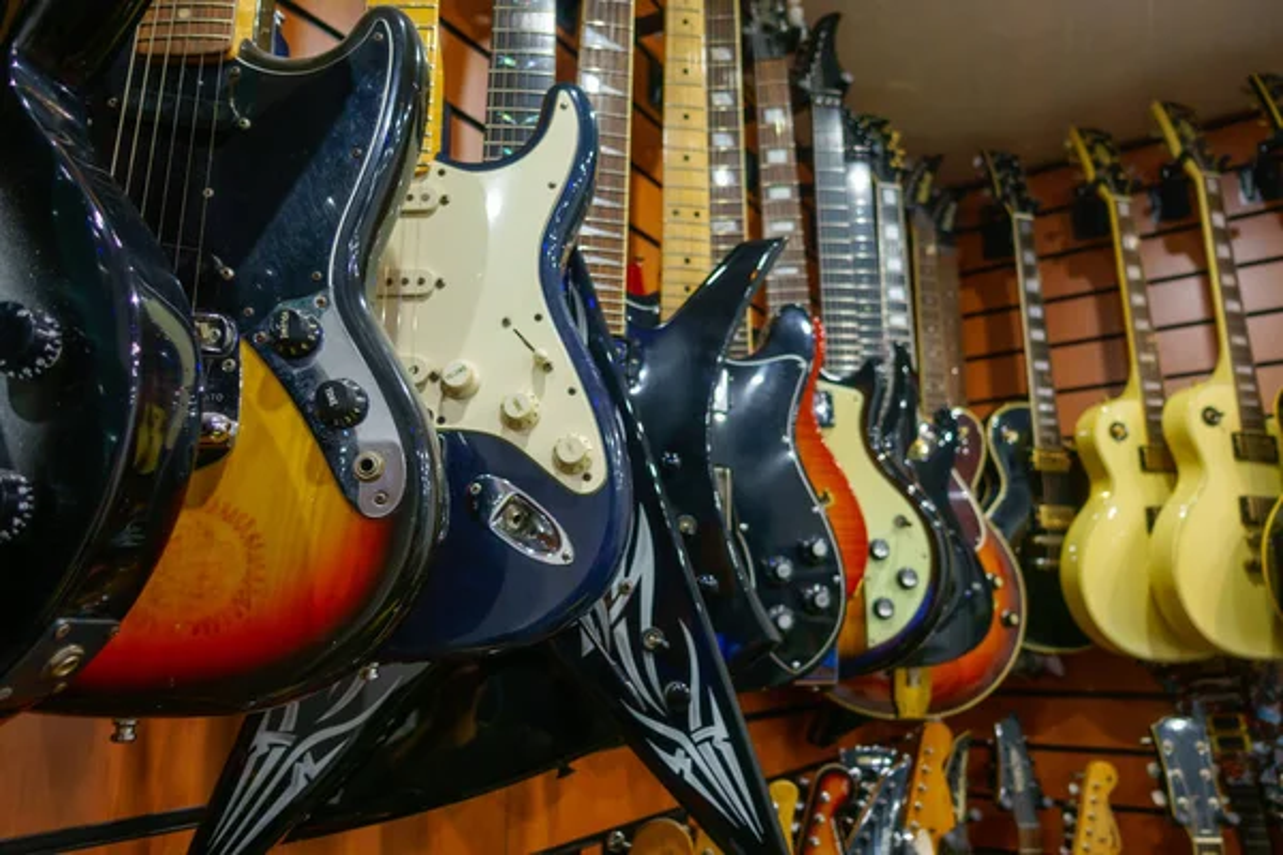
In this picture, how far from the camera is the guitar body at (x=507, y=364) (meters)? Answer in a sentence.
The distance between the camera and the guitar body at (x=507, y=364) comes out to 1.2 metres.
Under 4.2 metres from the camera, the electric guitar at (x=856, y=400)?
yes
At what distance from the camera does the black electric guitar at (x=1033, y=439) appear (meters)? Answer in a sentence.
The distance from the camera to the black electric guitar at (x=1033, y=439) is 2.4 metres.
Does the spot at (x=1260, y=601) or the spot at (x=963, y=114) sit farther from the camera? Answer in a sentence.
Between the spot at (x=1260, y=601) and the spot at (x=963, y=114), the object deeper in the scene is the spot at (x=963, y=114).
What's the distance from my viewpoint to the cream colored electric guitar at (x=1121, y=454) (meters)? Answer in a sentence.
The scene depth at the cream colored electric guitar at (x=1121, y=454) is 2.3 metres.
